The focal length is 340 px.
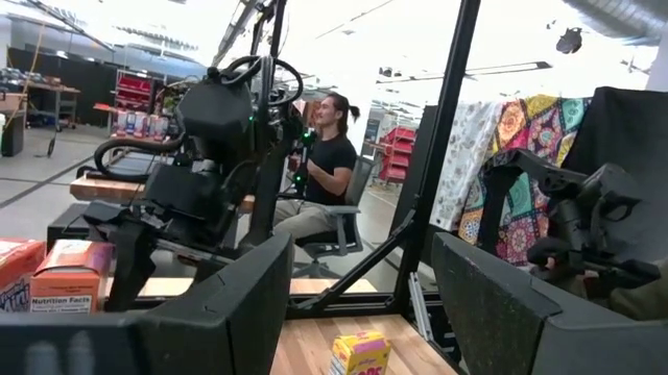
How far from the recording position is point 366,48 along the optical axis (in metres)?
4.99

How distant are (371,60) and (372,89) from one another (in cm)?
40.7

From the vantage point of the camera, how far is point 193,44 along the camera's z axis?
492.6cm

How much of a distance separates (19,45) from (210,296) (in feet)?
21.50

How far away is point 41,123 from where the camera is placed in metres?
4.82

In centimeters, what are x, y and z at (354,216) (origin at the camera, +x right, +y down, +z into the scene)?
(12.9, 18.3, 240.4)

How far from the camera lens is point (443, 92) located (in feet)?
2.47

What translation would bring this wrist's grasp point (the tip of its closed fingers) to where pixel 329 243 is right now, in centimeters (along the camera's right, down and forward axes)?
(-6.0, 36.4, 234.3)

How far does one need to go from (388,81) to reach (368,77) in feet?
1.01

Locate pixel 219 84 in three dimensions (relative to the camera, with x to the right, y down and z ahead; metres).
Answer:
(-0.108, -0.098, 0.313)

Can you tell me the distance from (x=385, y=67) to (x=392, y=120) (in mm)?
797

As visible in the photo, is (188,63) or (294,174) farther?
(188,63)

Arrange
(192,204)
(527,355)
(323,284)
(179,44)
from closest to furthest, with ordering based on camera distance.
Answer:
1. (527,355)
2. (192,204)
3. (323,284)
4. (179,44)

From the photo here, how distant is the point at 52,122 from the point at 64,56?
95.2 centimetres

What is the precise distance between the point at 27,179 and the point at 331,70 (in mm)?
3985

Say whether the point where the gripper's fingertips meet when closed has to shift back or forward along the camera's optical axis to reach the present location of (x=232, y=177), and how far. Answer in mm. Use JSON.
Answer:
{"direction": "forward", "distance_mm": 214}

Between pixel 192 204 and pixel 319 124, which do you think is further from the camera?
pixel 319 124

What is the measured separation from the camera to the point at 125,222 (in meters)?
0.30

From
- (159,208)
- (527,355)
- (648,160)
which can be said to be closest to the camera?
(527,355)

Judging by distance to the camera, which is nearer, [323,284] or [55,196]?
[323,284]

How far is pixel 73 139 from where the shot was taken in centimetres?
529.5

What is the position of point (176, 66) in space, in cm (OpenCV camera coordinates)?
(-234.9, -183.6, 495.3)

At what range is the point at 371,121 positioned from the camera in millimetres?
5220

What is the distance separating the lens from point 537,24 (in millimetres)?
3323

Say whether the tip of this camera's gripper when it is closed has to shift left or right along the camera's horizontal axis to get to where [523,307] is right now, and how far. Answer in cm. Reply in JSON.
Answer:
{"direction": "right", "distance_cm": 2.5}

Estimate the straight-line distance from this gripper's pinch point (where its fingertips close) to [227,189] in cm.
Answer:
22.6

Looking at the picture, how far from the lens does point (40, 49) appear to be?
465.8 centimetres
